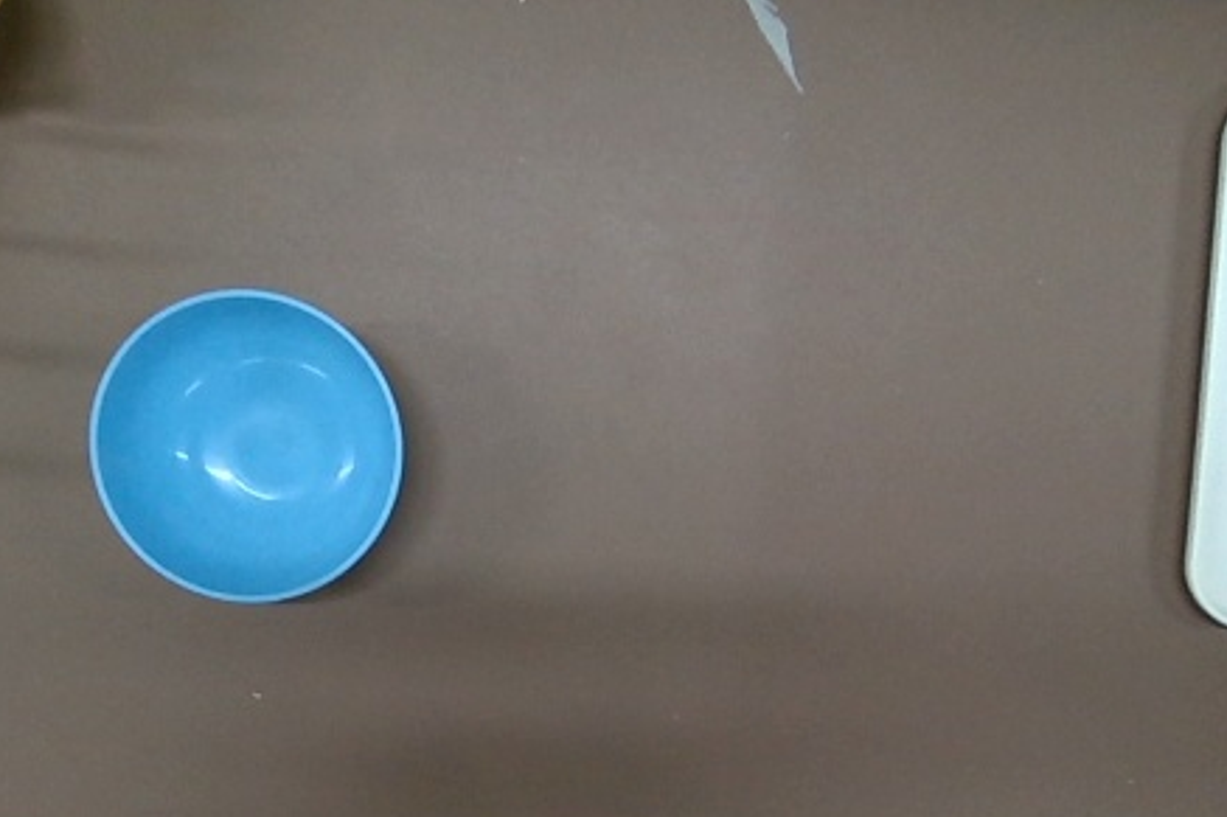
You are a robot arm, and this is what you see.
Looking at the gripper camera image, is the round glossy blue bowl at (242, 416) wider than 90 millimeters?
A. No
B. Yes
=> B
Select right or left: which way should the round glossy blue bowl at (242, 416) move to be centred horizontally in this photo?
A. right
B. left
=> A
